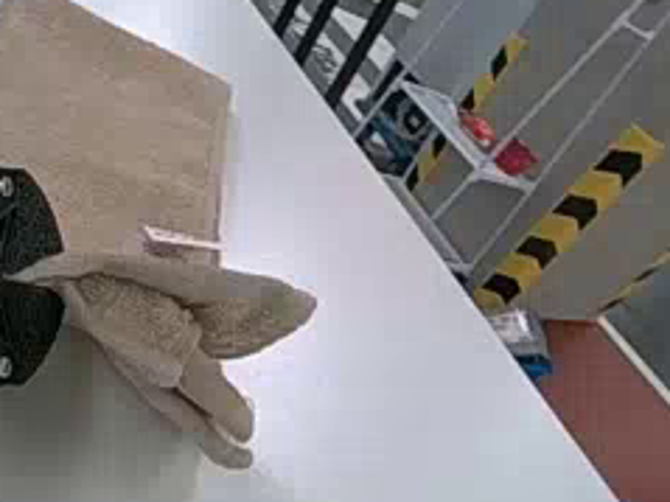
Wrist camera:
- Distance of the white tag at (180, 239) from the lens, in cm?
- Depth: 32.6 centimeters.
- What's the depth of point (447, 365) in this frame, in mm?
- Somewhere near 402 millimeters.
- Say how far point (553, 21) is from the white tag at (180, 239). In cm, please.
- Around 228.6 centimeters.
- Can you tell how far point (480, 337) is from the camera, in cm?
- 45.0 centimeters or so.
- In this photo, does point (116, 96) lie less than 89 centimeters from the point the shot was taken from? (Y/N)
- Y
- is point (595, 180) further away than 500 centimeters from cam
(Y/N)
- N
